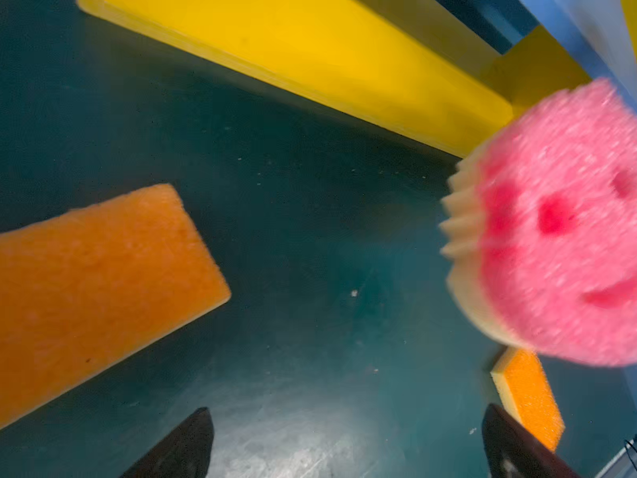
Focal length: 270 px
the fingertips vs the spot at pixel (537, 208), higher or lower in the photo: lower
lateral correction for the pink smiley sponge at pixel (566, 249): right
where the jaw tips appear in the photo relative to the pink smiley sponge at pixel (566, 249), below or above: below
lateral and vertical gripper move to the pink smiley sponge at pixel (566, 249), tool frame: right: 78 mm and up: 49 mm
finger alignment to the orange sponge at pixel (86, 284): left: 118 mm and up: 24 mm
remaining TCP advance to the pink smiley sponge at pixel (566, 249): 22 mm
